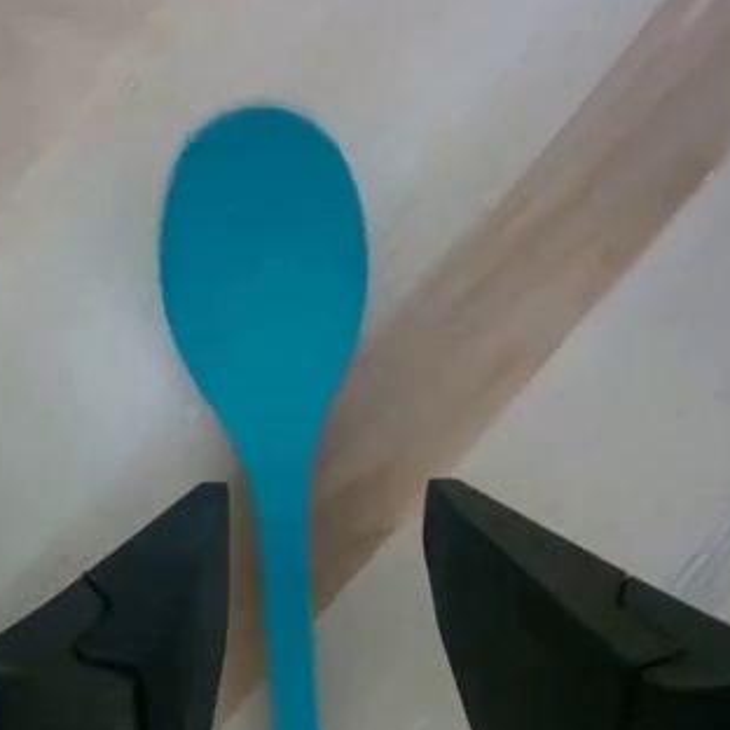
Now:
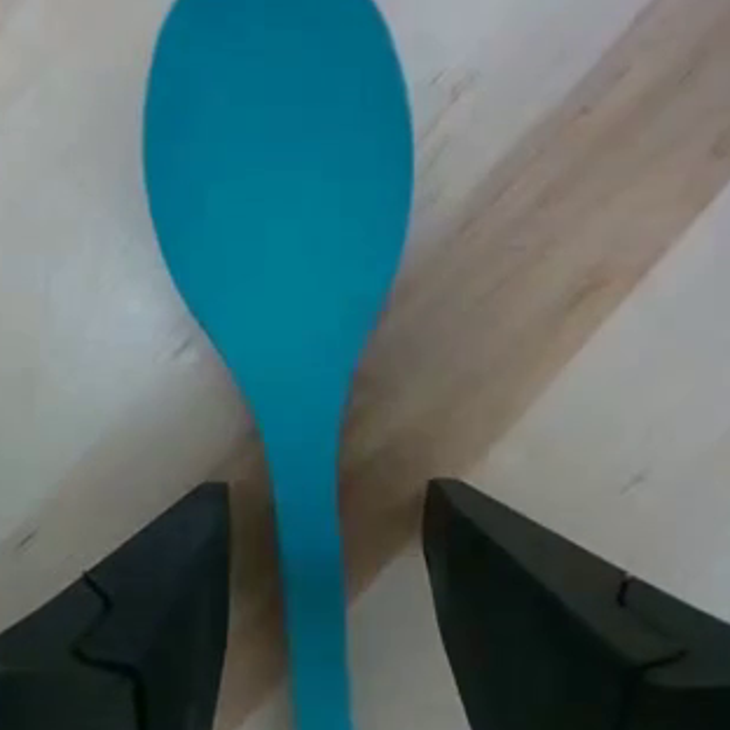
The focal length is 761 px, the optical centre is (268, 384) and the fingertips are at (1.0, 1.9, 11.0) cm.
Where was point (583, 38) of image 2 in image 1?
[499, 173]
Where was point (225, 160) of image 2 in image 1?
[221, 262]
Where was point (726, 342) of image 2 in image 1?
[619, 405]
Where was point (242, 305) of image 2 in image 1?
[233, 372]
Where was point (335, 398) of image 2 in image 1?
[310, 446]
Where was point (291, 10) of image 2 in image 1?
[274, 153]
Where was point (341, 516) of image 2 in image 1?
[311, 542]
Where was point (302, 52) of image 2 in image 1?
[283, 184]
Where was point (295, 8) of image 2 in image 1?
[278, 152]
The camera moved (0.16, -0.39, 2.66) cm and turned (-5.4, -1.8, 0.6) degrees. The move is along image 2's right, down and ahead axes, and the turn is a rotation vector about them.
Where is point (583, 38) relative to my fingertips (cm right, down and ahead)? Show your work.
Match in image 1: (499, 173)
Lens distortion: small
Without the rotation = (499, 173) rotated by (5.4, 1.8, -0.6) degrees = (531, 88)
Parallax in x = 531 - 583 = -52 px
Pixels from centre = 531 - 268 = 263 px
Depth = (focal length * move right - pixels from centre * move ahead) / parallax = (761 * 0.16 - 263 * 2.66) / (-52) = (121.76 - 699.58) / (-52) = -577.82 / (-52) = 11.1 cm
Right of the camera = (x - centre x) * depth / focal length = (583 - 268) * 11.1 / 761 = 4.6 cm
Down from the camera = (y - centre y) * depth / focal length = (38 - 384) * 11.1 / 761 = -5.0 cm
Offset = (right, down, depth) - fingertips = (4.6, -5.0, 11.1) - (1.0, 1.9, 11.0) = (3.6, -6.9, 0.1) cm
Between the fingers? no
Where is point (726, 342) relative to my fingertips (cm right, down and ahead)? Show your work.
Match in image 1: (619, 405)
Lens distortion: small
Without the rotation = (619, 405) rotated by (5.4, 1.8, -0.6) degrees = (649, 329)
Parallax in x = 649 - 726 = -77 px
Pixels from centre = 649 - 268 = 381 px
Depth = (focal length * move right - pixels from centre * move ahead) / parallax = (761 * 0.16 - 381 * 2.66) / (-77) = (121.76 - 1013.46) / (-77) = -891.7 / (-77) = 11.6 cm
Right of the camera = (x - centre x) * depth / focal length = (726 - 268) * 11.6 / 761 = 7.0 cm
Down from the camera = (y - centre y) * depth / focal length = (342 - 384) * 11.6 / 761 = -0.6 cm
Offset = (right, down, depth) - fingertips = (7.0, -0.6, 11.6) - (1.0, 1.9, 11.0) = (6.0, -2.5, 0.6) cm
Between the fingers? no
